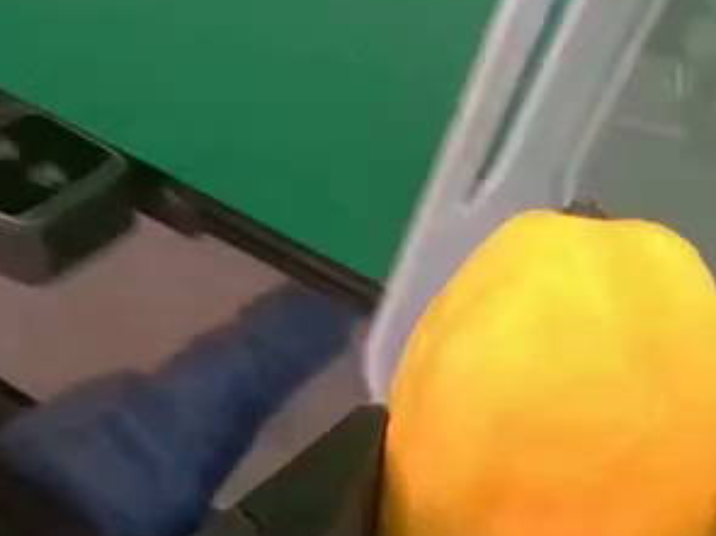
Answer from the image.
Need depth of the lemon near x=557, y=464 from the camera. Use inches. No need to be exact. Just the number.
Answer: 3
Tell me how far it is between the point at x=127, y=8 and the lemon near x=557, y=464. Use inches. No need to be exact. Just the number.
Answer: 8
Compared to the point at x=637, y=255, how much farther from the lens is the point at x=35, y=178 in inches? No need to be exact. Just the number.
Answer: 7
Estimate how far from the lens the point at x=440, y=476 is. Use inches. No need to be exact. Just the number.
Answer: 3
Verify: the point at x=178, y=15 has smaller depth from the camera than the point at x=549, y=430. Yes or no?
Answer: no
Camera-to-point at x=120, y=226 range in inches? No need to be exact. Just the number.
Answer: 11
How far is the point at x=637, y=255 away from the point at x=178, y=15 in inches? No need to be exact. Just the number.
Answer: 7
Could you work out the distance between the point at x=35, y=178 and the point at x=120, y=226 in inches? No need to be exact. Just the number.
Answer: 1
